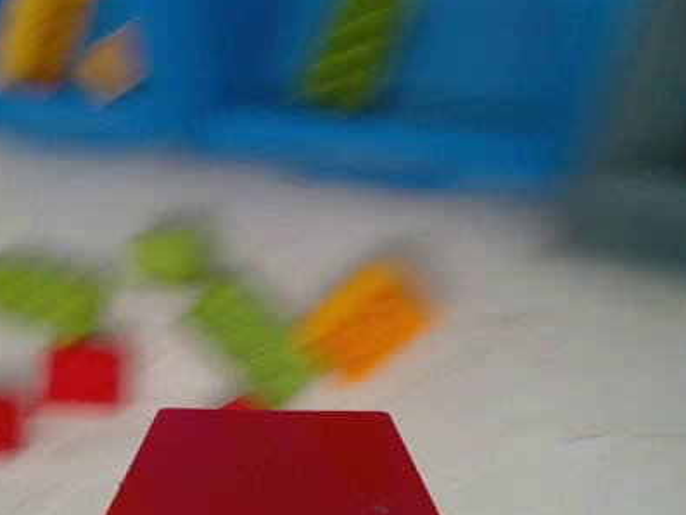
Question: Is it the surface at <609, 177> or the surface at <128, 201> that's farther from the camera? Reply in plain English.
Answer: The surface at <128, 201> sits farther back.

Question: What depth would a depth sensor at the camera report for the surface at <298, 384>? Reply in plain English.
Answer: 29.3 centimetres or so.

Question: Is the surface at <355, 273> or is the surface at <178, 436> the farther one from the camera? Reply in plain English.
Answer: Farther: the surface at <355, 273>

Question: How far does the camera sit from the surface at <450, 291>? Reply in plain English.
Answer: It's 30.3 centimetres away.

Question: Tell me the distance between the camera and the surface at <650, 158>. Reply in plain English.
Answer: Its depth is about 30.2 centimetres.

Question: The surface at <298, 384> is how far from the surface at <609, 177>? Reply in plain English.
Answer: Roughly 14.5 centimetres in a straight line.

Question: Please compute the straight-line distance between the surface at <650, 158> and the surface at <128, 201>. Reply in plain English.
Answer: Looks like 23.8 centimetres.

